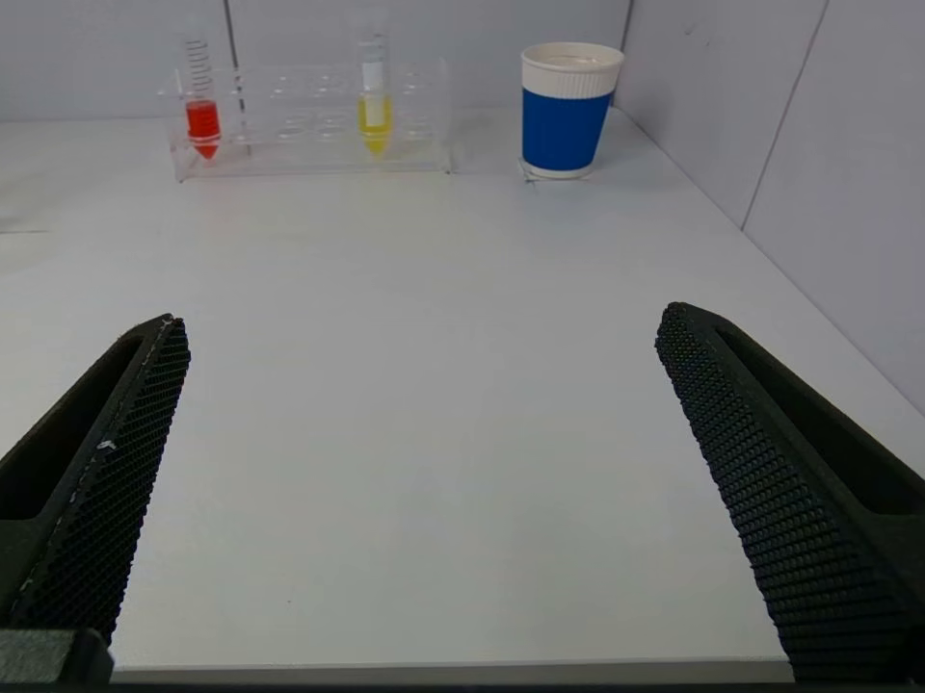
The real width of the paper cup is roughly 2.5 in.
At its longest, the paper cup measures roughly 4.3 in.
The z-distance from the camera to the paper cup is 18.0 in.
